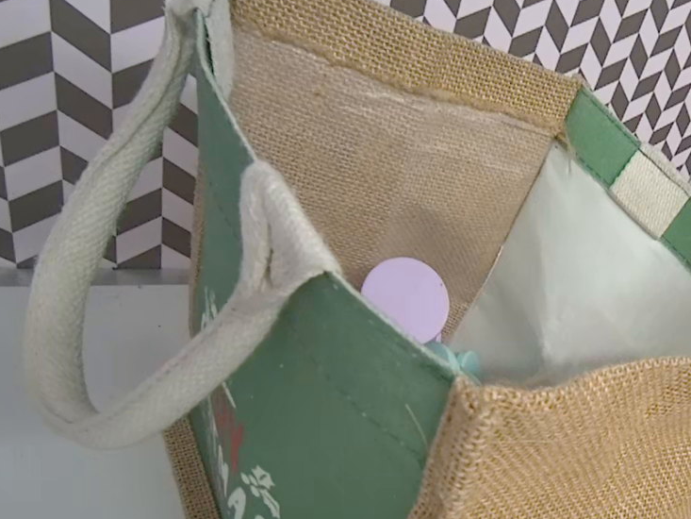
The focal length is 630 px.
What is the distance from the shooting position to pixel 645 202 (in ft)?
1.037

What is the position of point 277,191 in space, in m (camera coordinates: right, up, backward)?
(-0.013, 0.014, -0.169)

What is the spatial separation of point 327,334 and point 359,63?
0.171 m

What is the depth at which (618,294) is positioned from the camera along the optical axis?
0.331 meters

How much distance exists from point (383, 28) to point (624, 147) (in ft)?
0.418

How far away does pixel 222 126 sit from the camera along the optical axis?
0.677ft

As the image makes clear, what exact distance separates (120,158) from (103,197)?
1.3 cm

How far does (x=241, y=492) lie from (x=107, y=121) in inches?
10.69

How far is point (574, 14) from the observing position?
51.0 centimetres

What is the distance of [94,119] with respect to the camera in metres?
0.449

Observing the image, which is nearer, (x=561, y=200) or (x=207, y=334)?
(x=207, y=334)

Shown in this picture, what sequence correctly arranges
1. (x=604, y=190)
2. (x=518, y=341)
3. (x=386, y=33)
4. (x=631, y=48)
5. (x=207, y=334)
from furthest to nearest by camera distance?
(x=631, y=48) > (x=518, y=341) > (x=604, y=190) > (x=386, y=33) > (x=207, y=334)

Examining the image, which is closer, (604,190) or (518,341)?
(604,190)

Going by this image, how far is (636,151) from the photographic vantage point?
1.040ft

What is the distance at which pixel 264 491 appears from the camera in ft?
0.730

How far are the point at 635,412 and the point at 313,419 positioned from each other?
0.087 metres

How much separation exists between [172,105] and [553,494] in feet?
0.558

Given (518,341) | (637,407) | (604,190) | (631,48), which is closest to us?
(637,407)

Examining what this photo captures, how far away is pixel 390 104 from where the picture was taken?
32.0 cm

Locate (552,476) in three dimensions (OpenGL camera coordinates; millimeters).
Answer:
(50, -50, -150)

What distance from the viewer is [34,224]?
0.470 meters

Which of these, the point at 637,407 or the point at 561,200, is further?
the point at 561,200

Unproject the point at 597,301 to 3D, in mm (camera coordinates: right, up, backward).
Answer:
(138, -18, -341)
